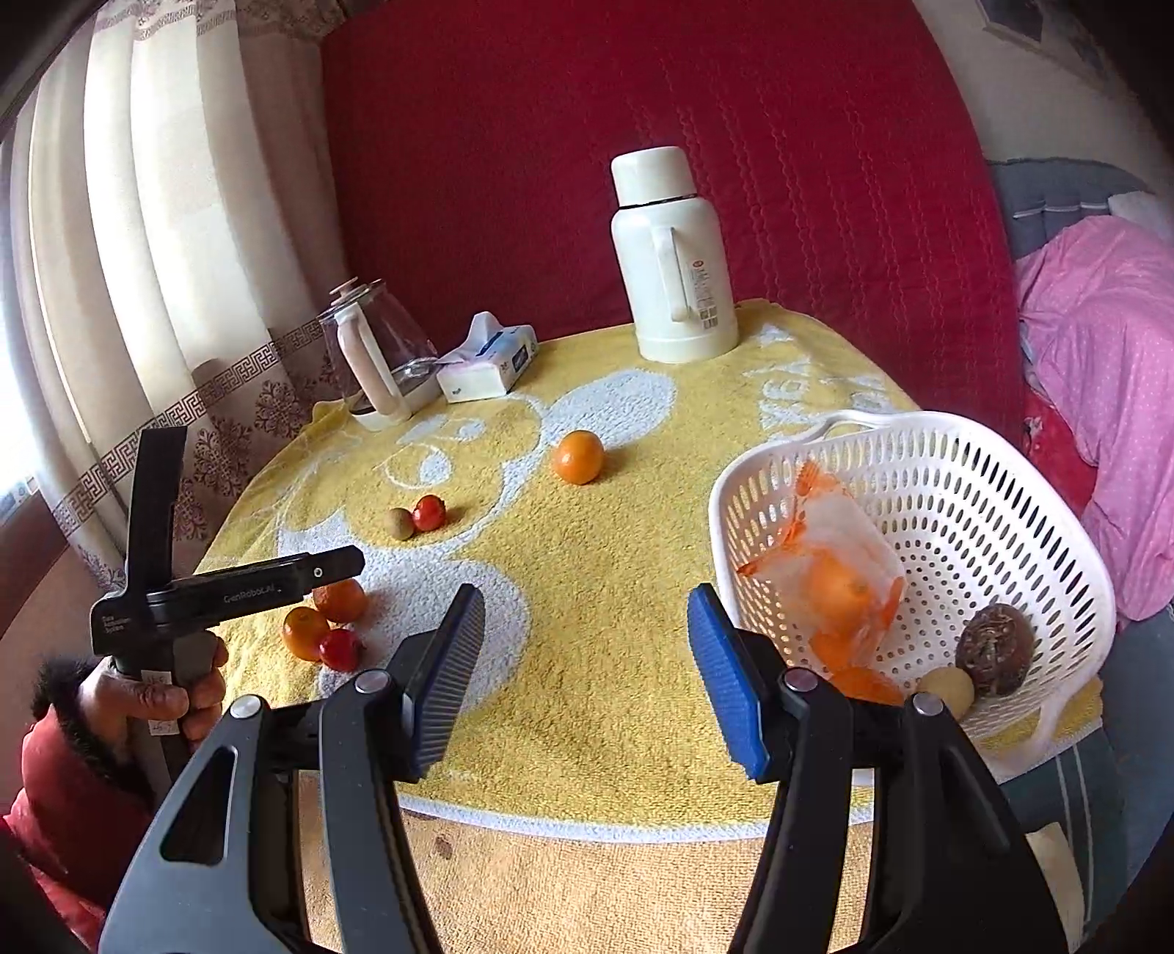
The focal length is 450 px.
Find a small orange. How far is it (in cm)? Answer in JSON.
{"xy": [577, 459], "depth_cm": 34.0}
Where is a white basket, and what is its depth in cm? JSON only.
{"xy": [952, 544], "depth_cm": 18.7}
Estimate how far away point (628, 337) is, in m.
0.587
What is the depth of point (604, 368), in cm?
53.4
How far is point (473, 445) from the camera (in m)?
0.447
